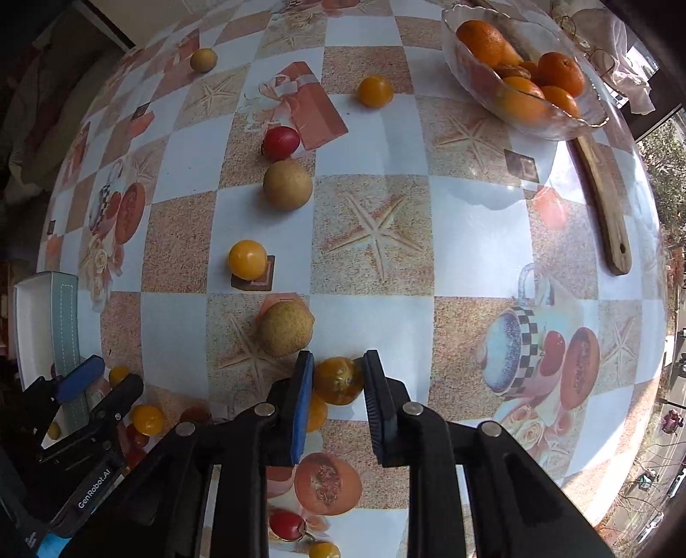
From the lens, point (290, 231) is about 13.9 cm away.
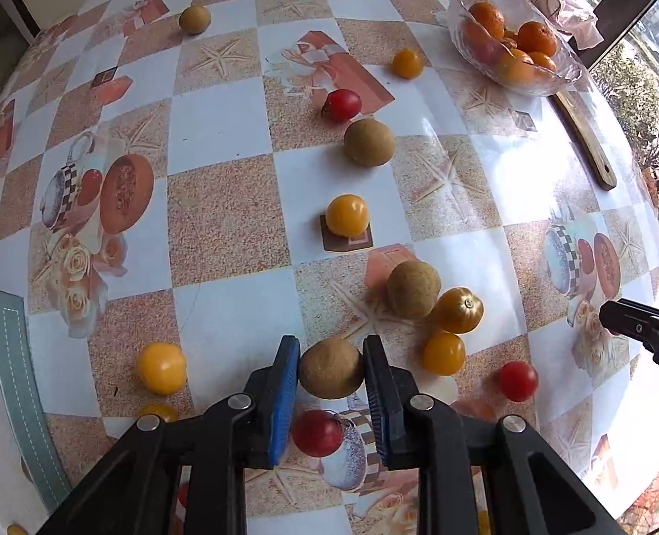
From the lens, point (406, 325) is about 14.9 cm away.
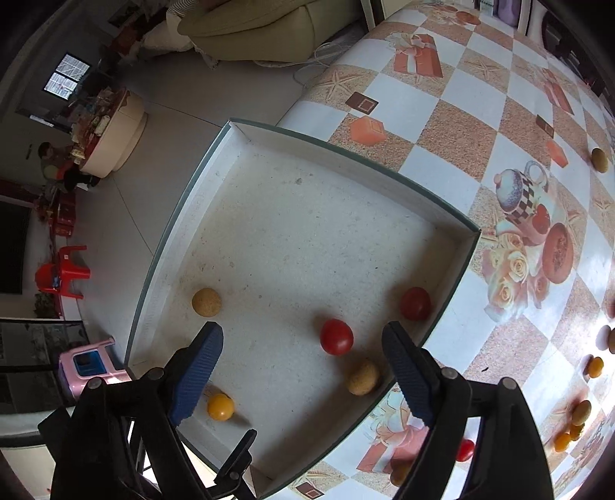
From the lens, point (190, 138) is about 109.8 cm away.
